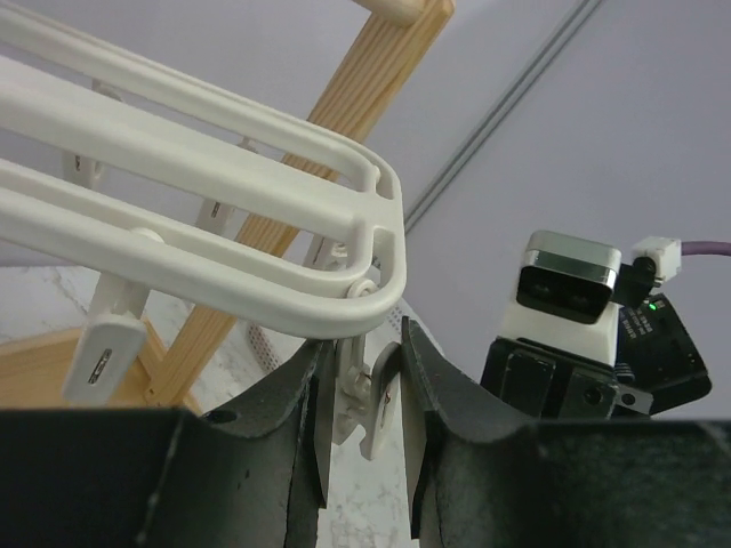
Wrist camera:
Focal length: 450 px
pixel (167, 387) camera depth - 548 mm
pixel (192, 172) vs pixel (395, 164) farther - Pixel (395, 164)
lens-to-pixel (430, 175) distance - 984 mm
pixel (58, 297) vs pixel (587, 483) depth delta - 588 mm
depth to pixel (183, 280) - 106 mm
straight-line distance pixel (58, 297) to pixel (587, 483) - 743 mm
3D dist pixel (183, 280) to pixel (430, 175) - 922 mm
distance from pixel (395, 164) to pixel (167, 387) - 581 mm
